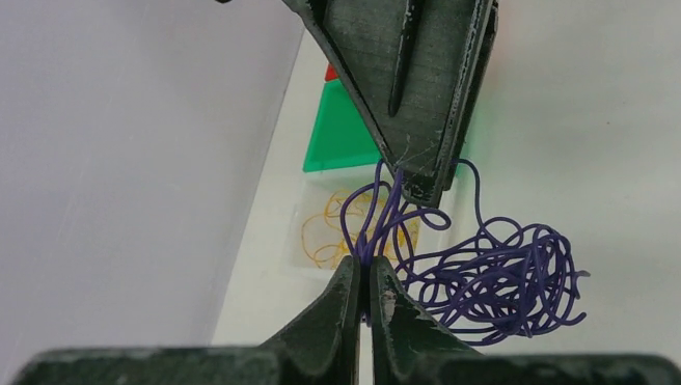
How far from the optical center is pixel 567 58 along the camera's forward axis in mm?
420

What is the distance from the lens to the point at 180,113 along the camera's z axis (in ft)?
2.290

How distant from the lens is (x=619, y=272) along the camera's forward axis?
0.326 m

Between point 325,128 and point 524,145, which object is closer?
point 524,145

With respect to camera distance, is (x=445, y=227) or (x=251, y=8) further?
(x=251, y=8)

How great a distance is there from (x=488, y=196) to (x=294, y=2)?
32.7 centimetres

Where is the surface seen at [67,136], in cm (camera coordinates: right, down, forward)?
(-34.9, -7.1, 60.1)

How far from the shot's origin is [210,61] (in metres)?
0.733

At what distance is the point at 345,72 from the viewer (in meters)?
0.158

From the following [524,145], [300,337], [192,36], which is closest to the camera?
[300,337]

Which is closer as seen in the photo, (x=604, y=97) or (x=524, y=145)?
(x=604, y=97)

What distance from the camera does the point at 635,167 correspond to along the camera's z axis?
34.3 cm

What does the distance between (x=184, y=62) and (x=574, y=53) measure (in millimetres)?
547

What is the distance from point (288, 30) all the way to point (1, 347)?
24.95 inches

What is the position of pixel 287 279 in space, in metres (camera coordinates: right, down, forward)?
(-0.072, 0.119, 0.614)

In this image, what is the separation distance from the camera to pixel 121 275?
63.8 cm

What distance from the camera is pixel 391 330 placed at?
0.276ft

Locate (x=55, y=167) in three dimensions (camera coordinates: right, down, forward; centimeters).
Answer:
(-35.9, -3.1, 59.1)

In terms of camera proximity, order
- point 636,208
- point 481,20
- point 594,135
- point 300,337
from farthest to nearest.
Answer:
point 594,135, point 636,208, point 481,20, point 300,337

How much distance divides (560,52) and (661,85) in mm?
104

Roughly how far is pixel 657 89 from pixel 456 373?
41.8cm

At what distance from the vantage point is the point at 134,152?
0.655 metres

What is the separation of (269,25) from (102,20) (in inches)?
10.61
